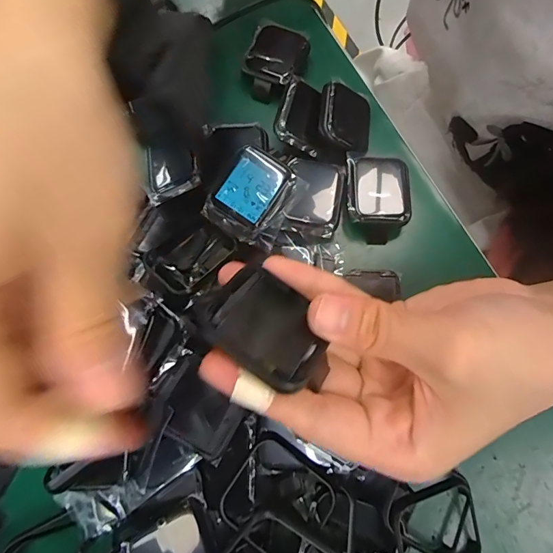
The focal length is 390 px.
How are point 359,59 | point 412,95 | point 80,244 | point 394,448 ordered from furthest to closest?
1. point 359,59
2. point 412,95
3. point 394,448
4. point 80,244

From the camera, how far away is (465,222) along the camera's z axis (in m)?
0.341

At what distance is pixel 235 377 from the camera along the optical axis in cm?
13.8

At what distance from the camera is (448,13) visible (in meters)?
0.263

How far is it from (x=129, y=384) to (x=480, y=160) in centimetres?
27.6

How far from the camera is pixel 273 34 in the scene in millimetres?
247

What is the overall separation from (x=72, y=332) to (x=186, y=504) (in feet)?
0.357

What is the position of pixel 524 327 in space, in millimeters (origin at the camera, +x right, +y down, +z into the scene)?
(86, 17, 130)

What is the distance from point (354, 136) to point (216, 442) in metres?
0.177

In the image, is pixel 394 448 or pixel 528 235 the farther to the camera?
pixel 528 235

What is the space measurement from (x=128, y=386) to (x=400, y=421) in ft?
0.297

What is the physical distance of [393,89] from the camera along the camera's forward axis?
373 millimetres

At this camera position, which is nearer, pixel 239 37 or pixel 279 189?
pixel 279 189

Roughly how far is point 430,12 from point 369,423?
0.307m

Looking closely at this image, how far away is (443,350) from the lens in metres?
0.126

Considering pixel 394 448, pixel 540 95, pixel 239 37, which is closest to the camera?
pixel 394 448

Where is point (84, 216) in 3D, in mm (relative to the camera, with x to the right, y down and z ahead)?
(-51, -17, 112)

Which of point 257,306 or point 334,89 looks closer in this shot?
point 257,306

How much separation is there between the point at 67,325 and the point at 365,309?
0.093 metres

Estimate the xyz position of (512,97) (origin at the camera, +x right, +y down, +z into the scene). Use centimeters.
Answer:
(13.6, -10.2, 20.4)

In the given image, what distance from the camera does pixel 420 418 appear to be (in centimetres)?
13.9

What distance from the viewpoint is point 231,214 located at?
0.692ft

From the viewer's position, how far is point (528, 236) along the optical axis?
0.259 m
